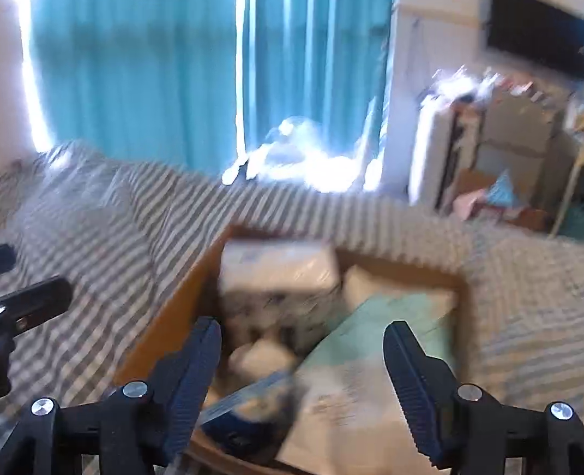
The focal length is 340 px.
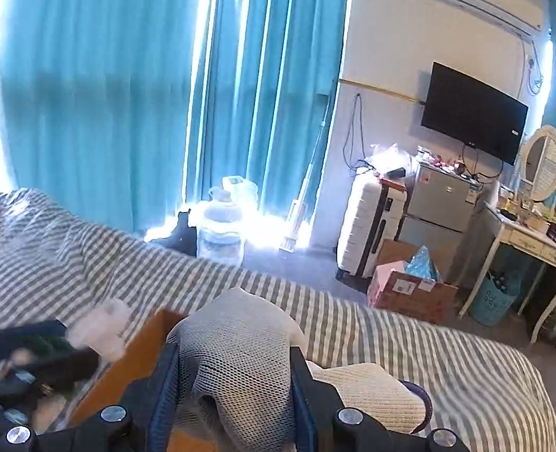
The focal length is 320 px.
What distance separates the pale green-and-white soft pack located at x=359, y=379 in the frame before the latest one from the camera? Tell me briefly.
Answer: I'd estimate 18.5 centimeters.
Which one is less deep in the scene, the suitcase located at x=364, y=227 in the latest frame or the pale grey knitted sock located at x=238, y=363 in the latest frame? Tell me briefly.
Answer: Should be the pale grey knitted sock.
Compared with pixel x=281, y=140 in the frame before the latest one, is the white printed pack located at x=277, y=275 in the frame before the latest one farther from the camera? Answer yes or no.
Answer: no
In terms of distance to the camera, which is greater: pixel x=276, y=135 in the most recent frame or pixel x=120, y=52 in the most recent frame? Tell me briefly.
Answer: Pixel x=276, y=135 in the most recent frame.
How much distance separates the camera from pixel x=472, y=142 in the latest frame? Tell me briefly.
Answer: Pixel x=472, y=142 in the latest frame sits about 175.7 centimeters away.
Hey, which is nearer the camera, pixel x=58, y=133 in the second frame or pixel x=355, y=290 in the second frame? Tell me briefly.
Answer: That's pixel x=58, y=133 in the second frame.
